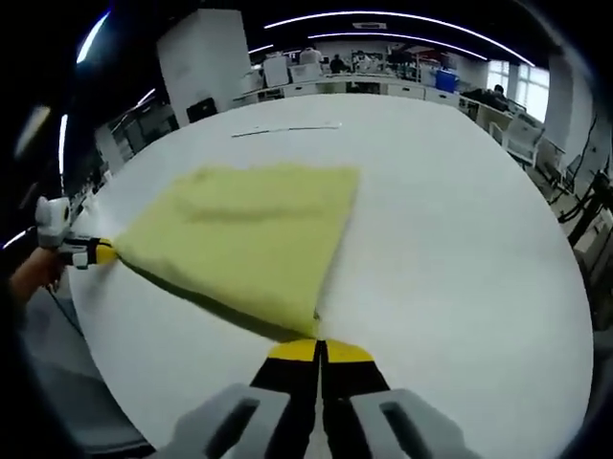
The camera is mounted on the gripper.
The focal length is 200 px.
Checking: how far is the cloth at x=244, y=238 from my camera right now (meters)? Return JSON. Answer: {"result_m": 0.191}
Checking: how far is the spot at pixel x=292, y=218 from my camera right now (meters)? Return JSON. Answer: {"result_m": 0.197}
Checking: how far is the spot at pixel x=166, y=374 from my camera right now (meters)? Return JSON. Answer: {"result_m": 0.106}
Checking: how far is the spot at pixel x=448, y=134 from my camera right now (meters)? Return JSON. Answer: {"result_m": 0.350}
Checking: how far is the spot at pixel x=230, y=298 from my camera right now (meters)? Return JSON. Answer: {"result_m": 0.141}
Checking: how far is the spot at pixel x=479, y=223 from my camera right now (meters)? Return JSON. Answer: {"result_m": 0.168}
